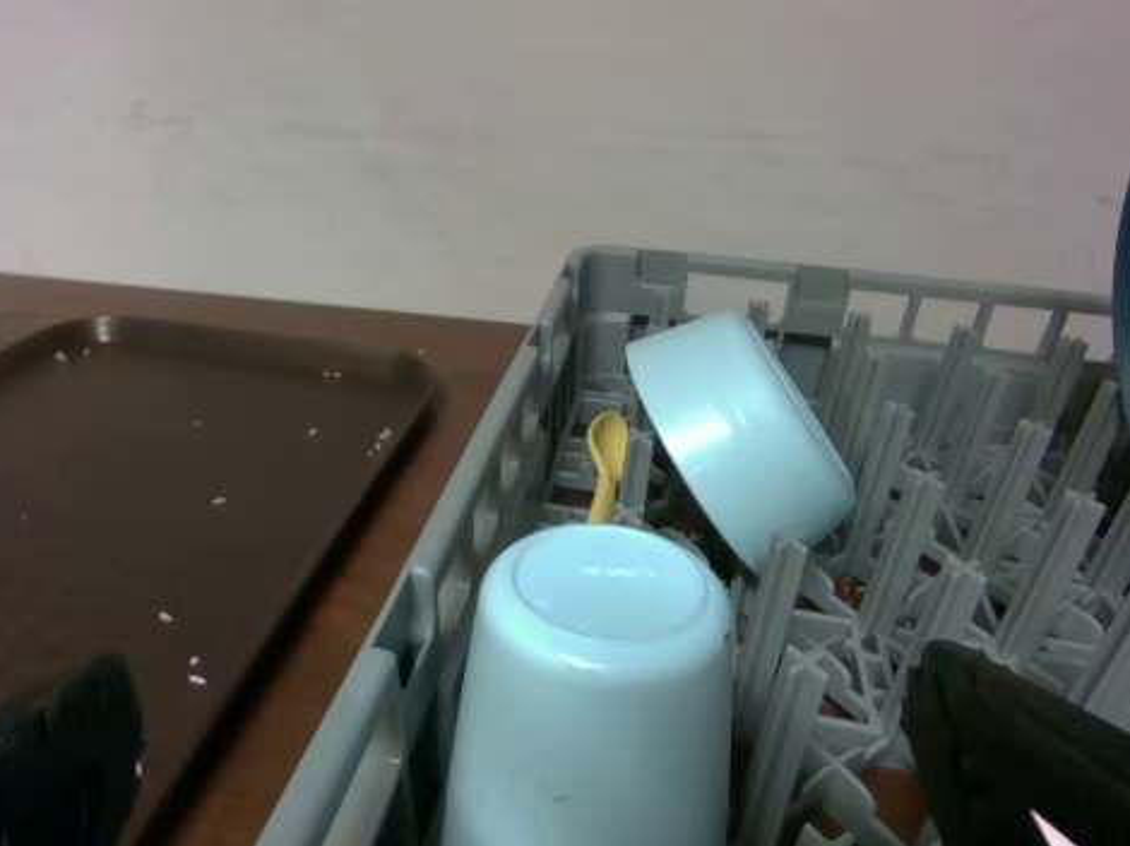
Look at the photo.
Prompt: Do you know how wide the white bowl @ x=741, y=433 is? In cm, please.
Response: About 5.3 cm.

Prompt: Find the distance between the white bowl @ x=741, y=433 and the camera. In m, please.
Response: About 0.285 m.

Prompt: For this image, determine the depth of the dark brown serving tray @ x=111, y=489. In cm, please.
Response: About 41.4 cm.

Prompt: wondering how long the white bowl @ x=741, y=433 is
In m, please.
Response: About 0.098 m.

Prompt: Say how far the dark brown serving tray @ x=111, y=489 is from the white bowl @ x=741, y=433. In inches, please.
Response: About 12.8 in.

